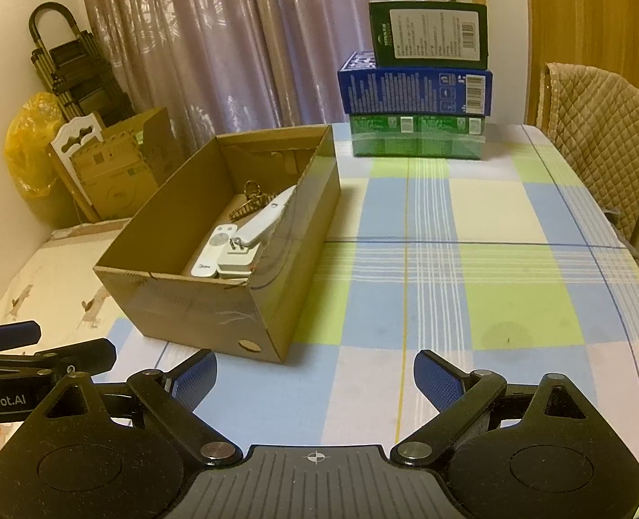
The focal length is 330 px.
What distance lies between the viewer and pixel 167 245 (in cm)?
46.1

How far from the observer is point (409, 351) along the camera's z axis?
1.125 ft

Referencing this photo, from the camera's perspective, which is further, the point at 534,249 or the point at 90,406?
the point at 534,249

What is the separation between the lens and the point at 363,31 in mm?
1271

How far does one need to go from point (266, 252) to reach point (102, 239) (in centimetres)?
120.9

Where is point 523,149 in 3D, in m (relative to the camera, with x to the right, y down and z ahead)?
(0.451, -0.249, 0.620)

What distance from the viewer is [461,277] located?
0.405m

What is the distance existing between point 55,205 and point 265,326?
5.469ft

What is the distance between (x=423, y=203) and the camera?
52.7cm

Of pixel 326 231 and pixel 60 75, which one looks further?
pixel 60 75

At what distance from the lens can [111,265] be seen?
0.353 m

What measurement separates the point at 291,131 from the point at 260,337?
34.1 centimetres

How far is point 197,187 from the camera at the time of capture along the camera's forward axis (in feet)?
1.705

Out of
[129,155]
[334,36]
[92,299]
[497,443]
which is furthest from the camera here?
[334,36]

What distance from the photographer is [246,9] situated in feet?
4.091

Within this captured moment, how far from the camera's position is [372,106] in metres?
0.580

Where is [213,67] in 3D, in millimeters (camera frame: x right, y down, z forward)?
(-547, -1005, 1487)

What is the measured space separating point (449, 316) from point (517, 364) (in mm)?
100

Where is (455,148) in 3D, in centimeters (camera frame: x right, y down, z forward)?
(26.5, -21.9, 59.6)

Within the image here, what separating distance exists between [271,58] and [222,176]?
1.143m

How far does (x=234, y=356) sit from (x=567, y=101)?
87.8 centimetres

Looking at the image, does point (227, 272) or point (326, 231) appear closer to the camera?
point (227, 272)

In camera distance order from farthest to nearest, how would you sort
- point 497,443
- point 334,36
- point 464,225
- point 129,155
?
point 334,36 → point 129,155 → point 464,225 → point 497,443
